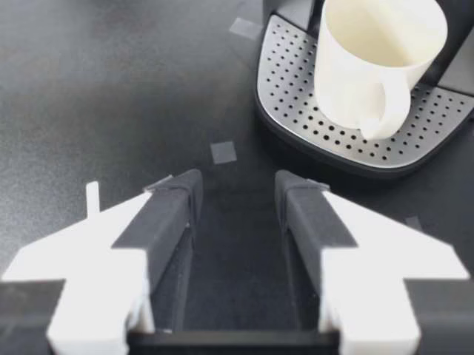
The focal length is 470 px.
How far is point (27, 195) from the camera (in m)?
0.363
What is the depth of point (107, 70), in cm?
41.6
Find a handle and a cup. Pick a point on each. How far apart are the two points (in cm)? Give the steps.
Handle: at (374, 129), depth ≈ 31.5 cm
Cup: at (379, 44), depth ≈ 35.2 cm
Difference across the image ≈ 6.9 cm
Depth difference = 35.2 − 31.5 = 3.7 cm
Total distance = √(difference across the image² + depth difference²) = √(6.9² + 3.7²) = 7.8 cm
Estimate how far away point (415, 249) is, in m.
0.070
